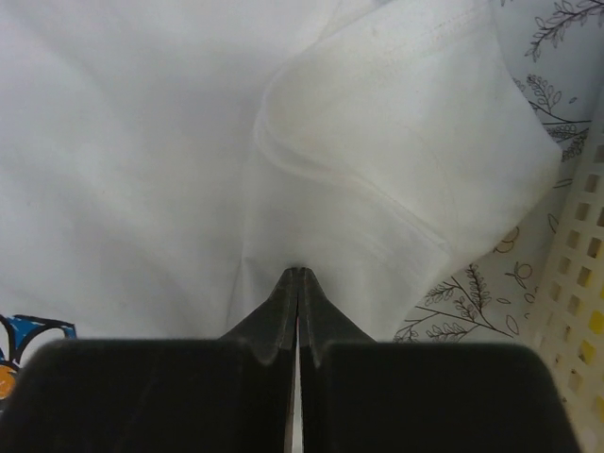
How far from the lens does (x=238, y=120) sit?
140 millimetres

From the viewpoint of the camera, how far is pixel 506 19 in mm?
137

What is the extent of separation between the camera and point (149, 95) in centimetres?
13.6

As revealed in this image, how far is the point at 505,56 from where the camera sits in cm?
14.0

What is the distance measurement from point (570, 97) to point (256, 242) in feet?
0.452

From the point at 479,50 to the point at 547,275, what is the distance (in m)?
0.098

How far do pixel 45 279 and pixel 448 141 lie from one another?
0.170 meters

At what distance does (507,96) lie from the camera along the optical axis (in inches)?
5.61

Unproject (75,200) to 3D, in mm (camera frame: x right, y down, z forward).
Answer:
(-88, -12, 142)

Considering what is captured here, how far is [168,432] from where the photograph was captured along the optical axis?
0.096 ft

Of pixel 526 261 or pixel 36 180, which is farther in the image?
pixel 526 261

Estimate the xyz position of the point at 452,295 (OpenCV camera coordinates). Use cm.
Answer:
(6.6, 2.9, 16.2)

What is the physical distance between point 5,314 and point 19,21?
11.1cm

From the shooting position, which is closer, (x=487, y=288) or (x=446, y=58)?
(x=446, y=58)

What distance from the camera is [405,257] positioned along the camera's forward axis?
15.1 cm

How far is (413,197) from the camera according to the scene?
14.8 cm

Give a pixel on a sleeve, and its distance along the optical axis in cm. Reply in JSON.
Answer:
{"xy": [415, 169], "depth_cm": 14.6}
